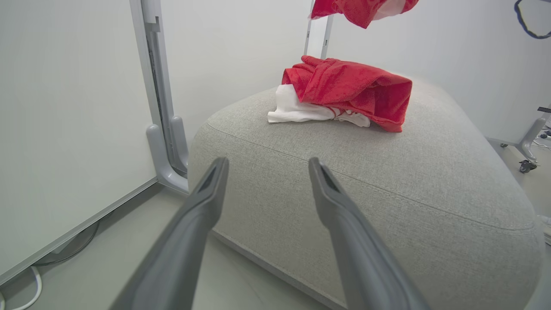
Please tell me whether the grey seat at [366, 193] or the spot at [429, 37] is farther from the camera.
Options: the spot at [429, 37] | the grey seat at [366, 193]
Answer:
the spot at [429, 37]
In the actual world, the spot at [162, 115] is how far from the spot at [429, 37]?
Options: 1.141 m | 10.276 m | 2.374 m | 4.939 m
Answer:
1.141 m
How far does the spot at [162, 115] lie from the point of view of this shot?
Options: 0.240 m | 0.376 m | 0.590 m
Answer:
0.590 m
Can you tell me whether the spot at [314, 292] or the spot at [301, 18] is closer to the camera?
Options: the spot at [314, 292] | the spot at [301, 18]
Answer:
the spot at [314, 292]
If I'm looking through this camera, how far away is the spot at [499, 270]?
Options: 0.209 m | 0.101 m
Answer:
0.209 m
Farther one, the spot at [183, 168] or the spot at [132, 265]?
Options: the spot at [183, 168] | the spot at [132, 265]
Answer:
the spot at [183, 168]
